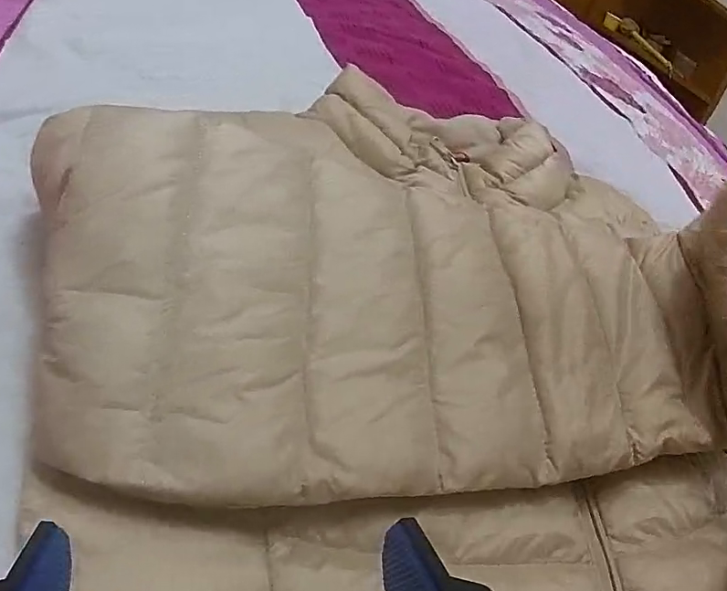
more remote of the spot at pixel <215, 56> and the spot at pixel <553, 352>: The spot at pixel <215, 56>
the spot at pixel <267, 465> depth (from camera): 168 mm
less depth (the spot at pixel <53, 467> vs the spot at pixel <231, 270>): The spot at pixel <53, 467>
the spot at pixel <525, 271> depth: 247 mm
